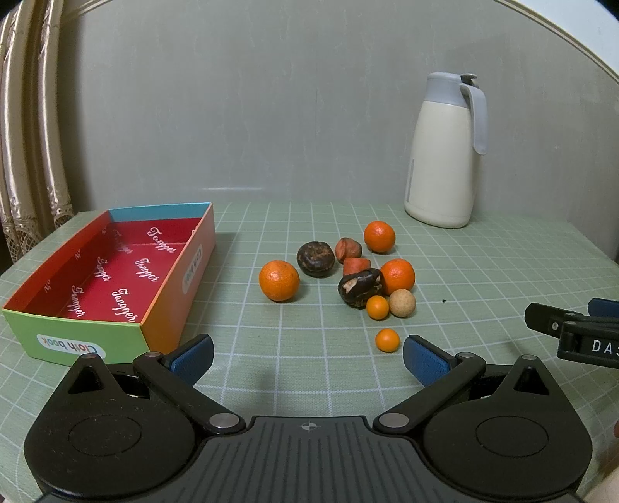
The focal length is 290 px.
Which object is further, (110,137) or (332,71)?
(110,137)

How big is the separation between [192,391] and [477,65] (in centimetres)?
67.7

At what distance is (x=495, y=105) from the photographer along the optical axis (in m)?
0.448

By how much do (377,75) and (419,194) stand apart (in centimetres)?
24.3

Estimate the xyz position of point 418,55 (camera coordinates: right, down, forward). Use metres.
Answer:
(0.210, -0.405, 0.415)

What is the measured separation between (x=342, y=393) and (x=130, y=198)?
0.621m

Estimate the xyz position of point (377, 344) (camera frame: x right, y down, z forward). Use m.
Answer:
(0.054, 0.062, 0.220)

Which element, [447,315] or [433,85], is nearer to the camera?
[447,315]

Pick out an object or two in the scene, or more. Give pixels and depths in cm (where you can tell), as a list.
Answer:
- cracked dark fruit [360,288]: 25.0 cm
- dark round fruit [315,258]: 30.7 cm
- colourful open box [116,271]: 30.0 cm
- beige ball-like fruit [401,303]: 24.6 cm
- curtain [27,136]
- tangerine [279,281]: 25.7 cm

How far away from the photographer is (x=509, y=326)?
0.782 ft

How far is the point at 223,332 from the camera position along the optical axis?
234 millimetres

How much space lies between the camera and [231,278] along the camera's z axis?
1.011 ft

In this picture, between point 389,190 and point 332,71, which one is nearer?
point 332,71

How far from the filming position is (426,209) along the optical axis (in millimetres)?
447

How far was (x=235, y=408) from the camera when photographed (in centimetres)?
17.1

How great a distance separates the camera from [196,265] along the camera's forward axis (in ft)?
0.914

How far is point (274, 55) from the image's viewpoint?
426 millimetres

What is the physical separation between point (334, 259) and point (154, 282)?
203 millimetres
